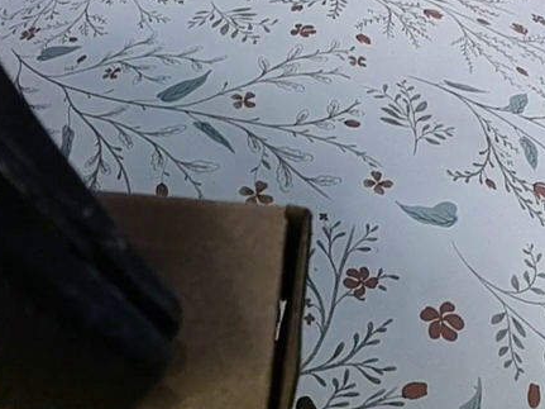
Question: whether the point at x=171, y=286 is farther from the viewer than the point at x=342, y=174
True or false?
Answer: false

Question: What is the direct line distance between the point at x=441, y=337 and the point at x=535, y=177? Tell me briefly.
Answer: Close to 105 millimeters.

Question: Depth comparison between the point at x=441, y=337 and the point at x=535, y=177: which is farther? Tell me briefly.
Answer: The point at x=535, y=177 is further away.

Question: Find the distance between the point at x=248, y=75 and the camera. Tell me briefly.
Answer: That's 235 millimeters.

